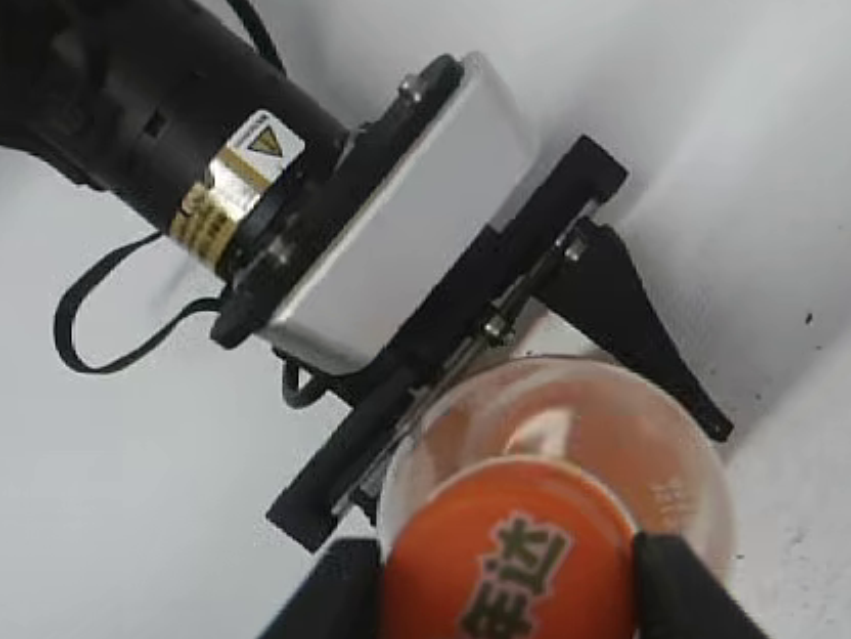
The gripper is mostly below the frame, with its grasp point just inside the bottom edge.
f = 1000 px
Prompt: i need the depth for the round orange plastic cap seen at (x=510, y=605)
Response: 4.1 inches

Prompt: Which way in the onboard image, up or down, gets the tool pointing at the round orange plastic cap seen at (x=510, y=605)?
Response: up

